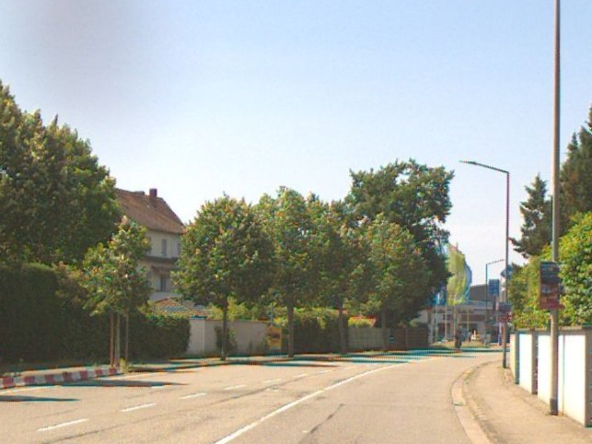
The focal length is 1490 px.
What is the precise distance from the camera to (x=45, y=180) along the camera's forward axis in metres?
42.9

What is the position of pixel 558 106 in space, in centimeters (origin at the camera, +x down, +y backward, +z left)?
(-206, -2800, -494)

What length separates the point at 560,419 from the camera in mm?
25644

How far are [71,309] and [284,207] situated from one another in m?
20.1

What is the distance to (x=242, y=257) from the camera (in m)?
66.8

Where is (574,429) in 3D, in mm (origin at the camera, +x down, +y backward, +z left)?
(3091, -23026, -4369)

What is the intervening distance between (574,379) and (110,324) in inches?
1293

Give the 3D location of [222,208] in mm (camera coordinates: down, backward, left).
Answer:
(-583, -68320, 3344)

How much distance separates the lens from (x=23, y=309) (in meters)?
56.1

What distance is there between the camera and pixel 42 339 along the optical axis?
57822 mm

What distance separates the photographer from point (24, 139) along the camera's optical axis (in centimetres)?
4358

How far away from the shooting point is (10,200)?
4211 cm

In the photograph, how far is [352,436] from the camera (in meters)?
22.2

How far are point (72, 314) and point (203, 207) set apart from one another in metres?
9.78

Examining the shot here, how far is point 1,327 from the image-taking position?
54457mm
